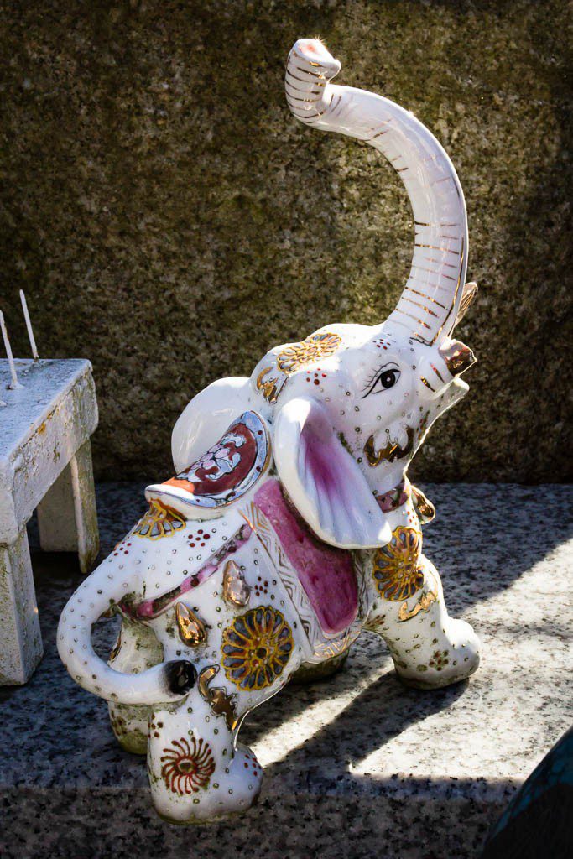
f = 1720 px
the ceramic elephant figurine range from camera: 65 cm.
